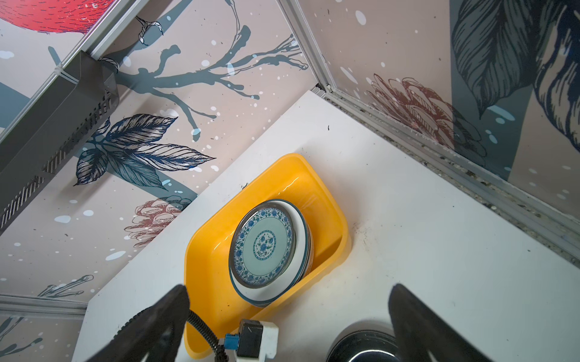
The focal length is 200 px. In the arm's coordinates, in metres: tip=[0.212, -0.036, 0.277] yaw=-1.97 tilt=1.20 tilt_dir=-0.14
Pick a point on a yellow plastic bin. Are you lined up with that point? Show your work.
Yellow plastic bin: at (291, 181)
Going straight down, the gripper lands at: (396, 329)
Error right in the picture ~ -0.151 m
Error up in the picture ~ 0.275 m
Picture right, in the arm's axes = (cos(yaw), sin(yaw)) = (cos(-1.97), sin(-1.97)) = (-0.389, -0.921)
Picture up, in the arm's axes = (-sin(yaw), cos(yaw)) = (0.921, -0.389)
Move = error right * picture right + error up * picture up = -0.151 * (-0.389, -0.921) + 0.275 * (0.921, -0.389) = (0.312, 0.032) m
Target = tip + move = (0.212, -0.036) + (0.312, 0.032) = (0.524, -0.004) m
Length of the move = sqrt(0.312**2 + 0.032**2) = 0.314 m
Lined up (within 0.02 m)? 0.314 >= 0.02, so no
